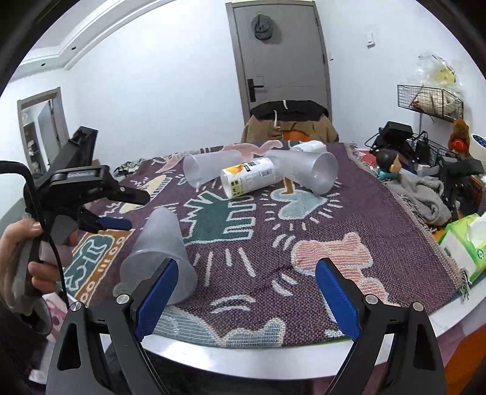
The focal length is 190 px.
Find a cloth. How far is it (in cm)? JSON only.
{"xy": [257, 131], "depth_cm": 110.0}
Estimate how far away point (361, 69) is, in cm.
78.8
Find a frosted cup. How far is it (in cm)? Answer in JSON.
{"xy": [203, 167], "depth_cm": 42.8}
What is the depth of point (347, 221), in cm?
27.0
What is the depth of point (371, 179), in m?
0.363
